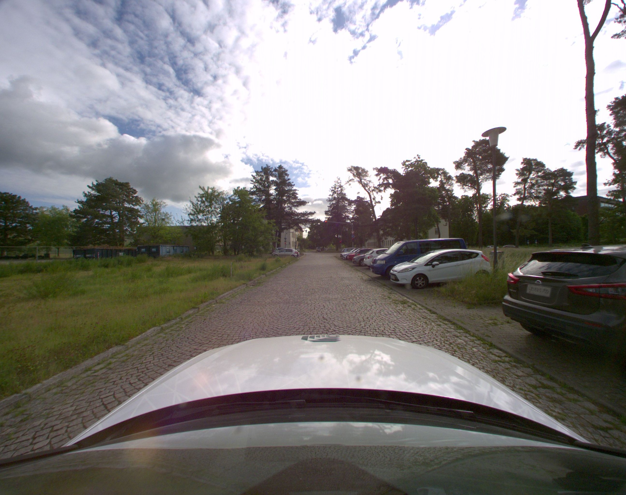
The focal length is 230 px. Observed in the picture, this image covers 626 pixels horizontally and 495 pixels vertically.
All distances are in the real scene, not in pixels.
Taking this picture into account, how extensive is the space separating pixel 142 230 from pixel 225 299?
61.3m

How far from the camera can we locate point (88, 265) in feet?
51.9

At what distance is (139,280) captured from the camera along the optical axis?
34.8 ft

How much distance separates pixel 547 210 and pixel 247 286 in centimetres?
7038

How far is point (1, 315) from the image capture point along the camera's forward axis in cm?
525

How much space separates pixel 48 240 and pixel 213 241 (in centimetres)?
5787

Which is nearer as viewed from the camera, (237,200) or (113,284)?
(113,284)

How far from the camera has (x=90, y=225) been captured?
1990 inches

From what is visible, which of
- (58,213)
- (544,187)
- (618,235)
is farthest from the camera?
(618,235)

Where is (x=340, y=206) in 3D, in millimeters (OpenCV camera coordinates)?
(7394, -12877, 76276)

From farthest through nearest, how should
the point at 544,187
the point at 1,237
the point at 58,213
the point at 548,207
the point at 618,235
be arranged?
the point at 618,235
the point at 1,237
the point at 58,213
the point at 544,187
the point at 548,207

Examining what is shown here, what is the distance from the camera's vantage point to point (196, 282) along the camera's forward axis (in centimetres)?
948

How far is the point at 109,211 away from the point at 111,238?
10.4 meters

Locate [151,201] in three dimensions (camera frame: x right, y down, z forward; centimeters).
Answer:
(-4106, -1089, 5803)

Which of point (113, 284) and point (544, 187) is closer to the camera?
point (113, 284)

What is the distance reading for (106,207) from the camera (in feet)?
172

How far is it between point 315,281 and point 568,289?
8.52 metres

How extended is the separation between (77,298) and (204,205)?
1069 inches

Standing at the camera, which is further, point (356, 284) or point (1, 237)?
point (1, 237)

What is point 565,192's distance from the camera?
4890 centimetres

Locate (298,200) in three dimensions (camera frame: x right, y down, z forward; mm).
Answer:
(-4781, -11277, 59031)

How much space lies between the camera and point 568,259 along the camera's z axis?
11.4ft

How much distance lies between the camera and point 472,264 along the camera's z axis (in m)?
9.06
